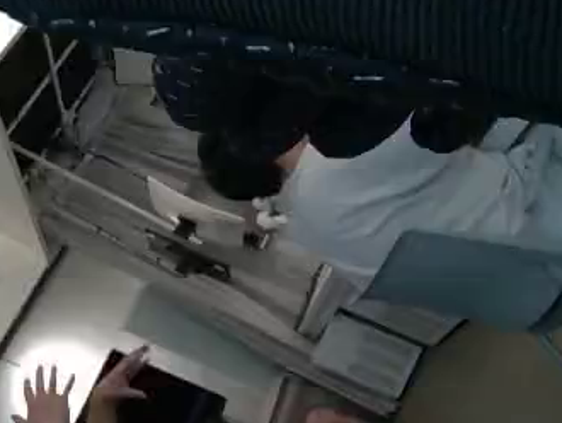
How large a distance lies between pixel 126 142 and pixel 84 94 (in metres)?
0.49

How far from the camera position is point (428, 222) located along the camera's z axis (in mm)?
1277

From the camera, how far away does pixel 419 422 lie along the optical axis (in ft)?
11.02

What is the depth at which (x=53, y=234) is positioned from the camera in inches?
169.64

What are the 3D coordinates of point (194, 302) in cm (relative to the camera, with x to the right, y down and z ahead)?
(-52.0, 55.1, 412.2)

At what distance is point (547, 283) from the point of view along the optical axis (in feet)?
4.26

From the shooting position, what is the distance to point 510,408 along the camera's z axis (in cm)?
247.1

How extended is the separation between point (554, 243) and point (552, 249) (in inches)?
0.70

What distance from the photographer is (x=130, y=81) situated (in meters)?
5.01

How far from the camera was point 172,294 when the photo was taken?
4189 mm

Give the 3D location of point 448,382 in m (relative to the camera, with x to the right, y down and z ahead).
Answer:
(0.786, 0.804, 3.220)

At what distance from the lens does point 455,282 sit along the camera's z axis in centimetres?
132.7

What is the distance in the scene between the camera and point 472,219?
4.149 feet

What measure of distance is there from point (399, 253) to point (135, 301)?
3.25 metres

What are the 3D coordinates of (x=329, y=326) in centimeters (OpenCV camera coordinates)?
(27.2, 64.7, 385.6)
